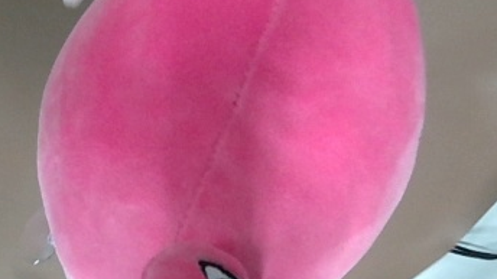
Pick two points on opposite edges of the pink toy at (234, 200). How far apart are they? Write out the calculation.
Physical size ≈ 11.5 cm
Edge pixels: (52, 74), (342, 275)
Apparent size = √((342 − 52)² + (275 − 74)²) = 353 px
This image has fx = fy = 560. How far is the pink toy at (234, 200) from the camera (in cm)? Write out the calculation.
Depth = focal length × physical size / apparent size = 560 × 11.5 / 353 = 18.2 cm
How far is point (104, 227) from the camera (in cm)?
16.4
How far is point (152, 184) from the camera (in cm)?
16.4
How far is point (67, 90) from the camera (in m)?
0.179
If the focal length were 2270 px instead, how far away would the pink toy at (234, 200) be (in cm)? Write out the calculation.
Depth = focal length × physical size / apparent size = 2270 × 11.5 / 353 = 74.0 cm
